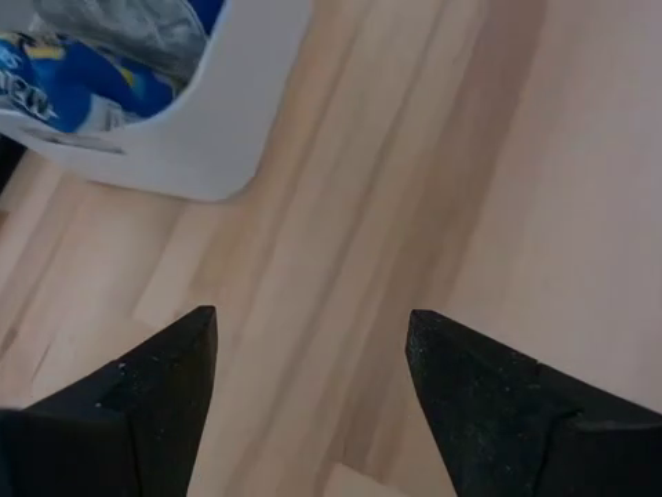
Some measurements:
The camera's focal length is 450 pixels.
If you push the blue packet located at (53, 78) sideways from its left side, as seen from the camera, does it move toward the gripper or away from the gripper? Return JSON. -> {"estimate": "toward the gripper"}
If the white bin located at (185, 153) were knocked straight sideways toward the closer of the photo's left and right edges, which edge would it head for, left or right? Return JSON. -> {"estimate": "left"}
